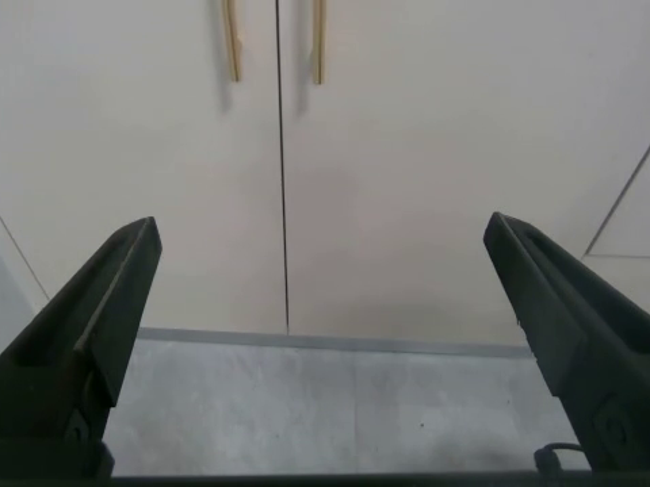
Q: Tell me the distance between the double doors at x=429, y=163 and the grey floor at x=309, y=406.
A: 46.5cm
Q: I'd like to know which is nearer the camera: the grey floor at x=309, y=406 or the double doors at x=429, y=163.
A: the double doors
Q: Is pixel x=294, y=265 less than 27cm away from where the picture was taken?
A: no
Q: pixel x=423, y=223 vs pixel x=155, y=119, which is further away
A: pixel x=423, y=223
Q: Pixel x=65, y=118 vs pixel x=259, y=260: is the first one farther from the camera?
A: no
